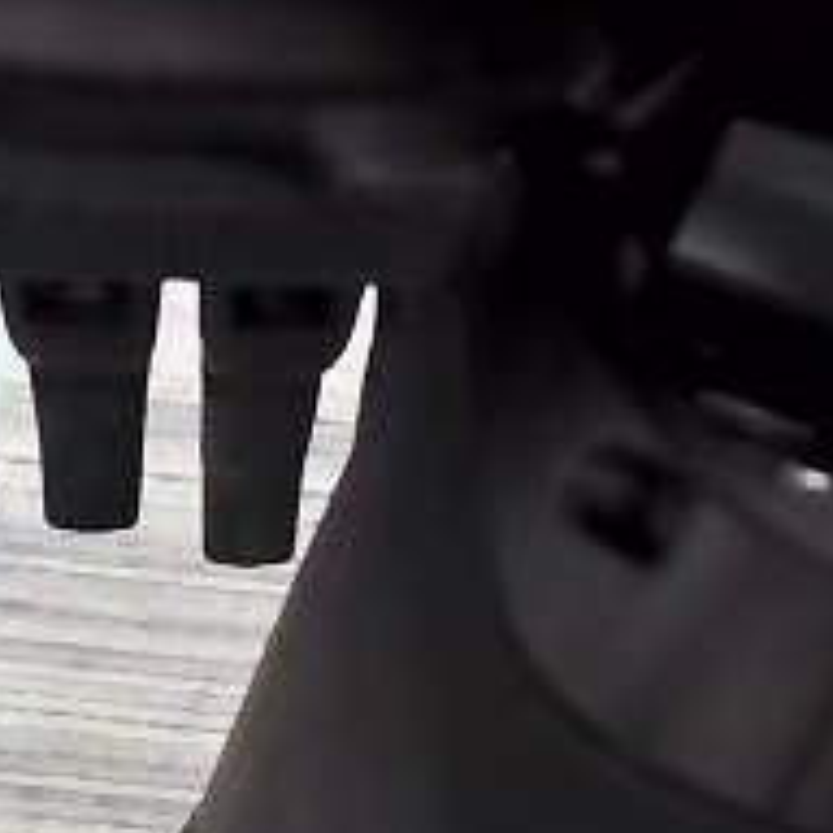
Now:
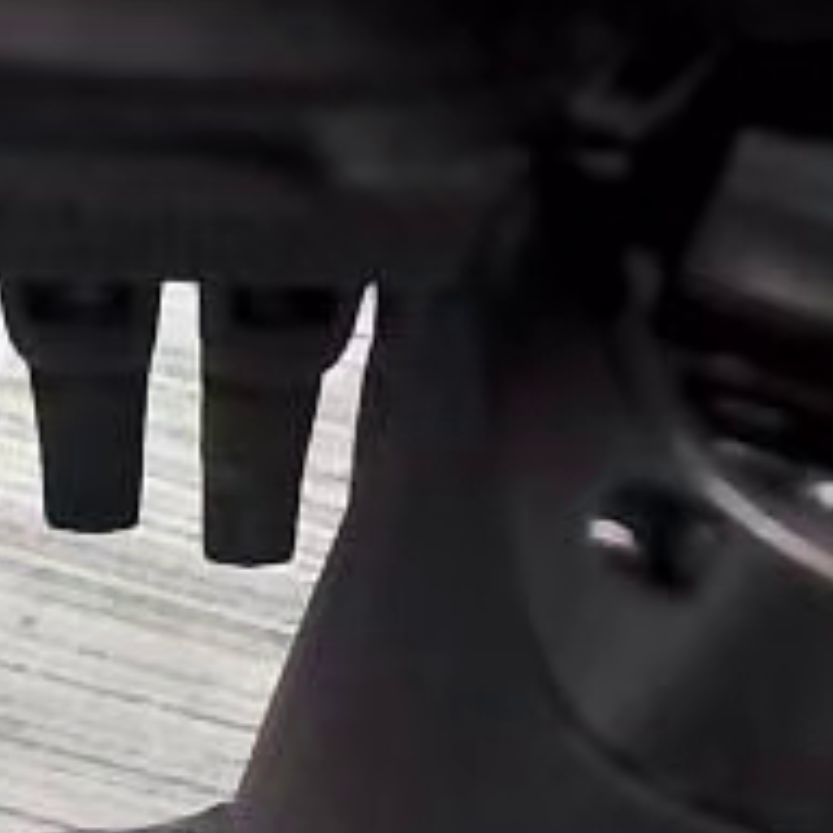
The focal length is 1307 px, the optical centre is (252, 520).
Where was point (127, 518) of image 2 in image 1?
on the gripper
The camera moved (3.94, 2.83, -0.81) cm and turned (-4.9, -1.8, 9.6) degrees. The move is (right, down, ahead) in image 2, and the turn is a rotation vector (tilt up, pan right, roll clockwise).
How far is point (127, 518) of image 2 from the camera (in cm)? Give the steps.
Same point in image 1: it moves with the camera, so can't triangulate
Estimated depth ≈ 7.8 cm
